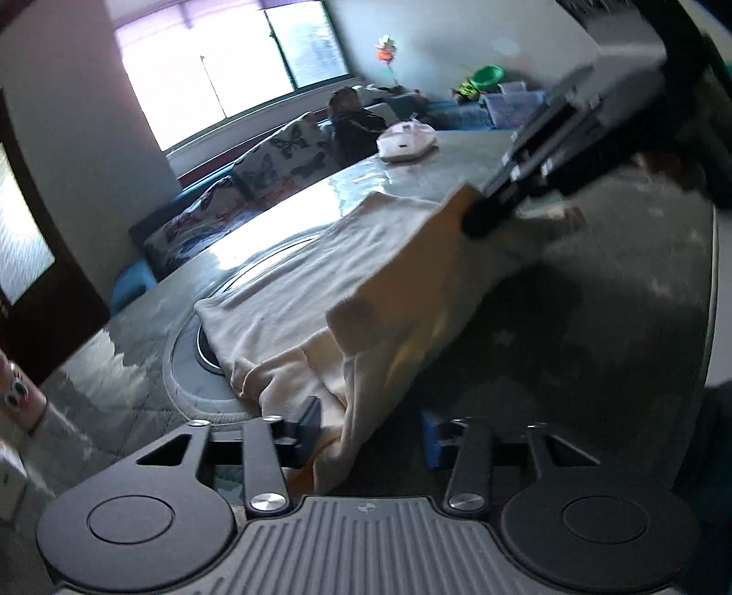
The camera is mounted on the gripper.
Q1. Of the spot at pixel (298, 331) and the spot at pixel (351, 163), which has the smaller depth?
A1. the spot at pixel (298, 331)

Q2. Could you estimate how far the spot at pixel (273, 97) is from the camera? Answer in inches.
A2. 95.5 in

Q3. Is the spot at pixel (120, 101) further back in the scene than the spot at pixel (458, 199)? Return a boolean.
A3. true

Q4. How far does the camera sit from the spot at pixel (282, 306)? Answer in inches.
A4. 13.2 in

Q5. Estimate how far from the lens the spot at pixel (324, 337) is. Answer in inches.
A5. 9.0 in

Q6. For the log: distance between the spot at pixel (458, 199) and the spot at pixel (282, 306)? Answer in inches.
A6. 8.1 in

Q7. Calculate the distance from the spot at pixel (298, 331) to the spot at pixel (351, 163). Answer in inches.
A7. 74.0 in

